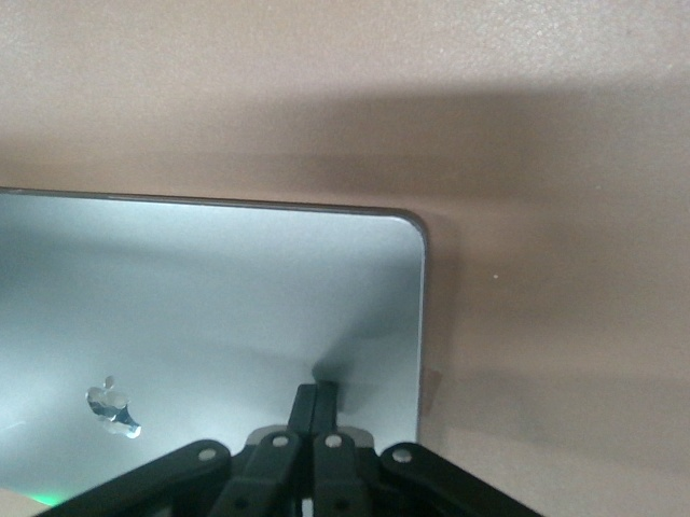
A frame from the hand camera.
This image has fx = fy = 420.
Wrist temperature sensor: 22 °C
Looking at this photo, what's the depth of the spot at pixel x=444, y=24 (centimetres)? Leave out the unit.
11.4

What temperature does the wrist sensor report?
The wrist sensor reports 22 °C.

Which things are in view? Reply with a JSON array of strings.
["flat silver device with an apple logo", "black gripper", "beige surface"]

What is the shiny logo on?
The shiny logo is on the flat metallic device with rounded corners.

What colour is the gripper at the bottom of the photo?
The gripper is black.

